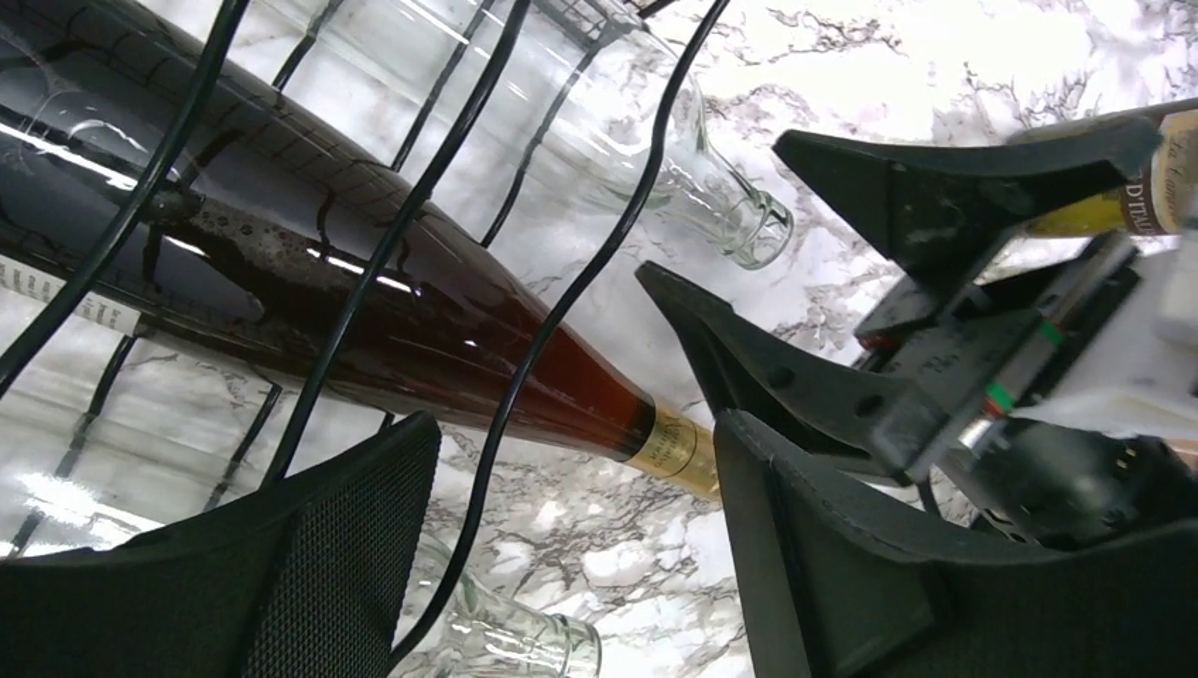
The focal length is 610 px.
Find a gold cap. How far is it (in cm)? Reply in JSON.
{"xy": [675, 458], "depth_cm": 24.2}
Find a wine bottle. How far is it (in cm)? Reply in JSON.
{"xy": [230, 276], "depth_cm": 14.4}
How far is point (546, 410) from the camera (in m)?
0.207
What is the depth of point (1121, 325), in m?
0.152
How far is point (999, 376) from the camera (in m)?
0.154
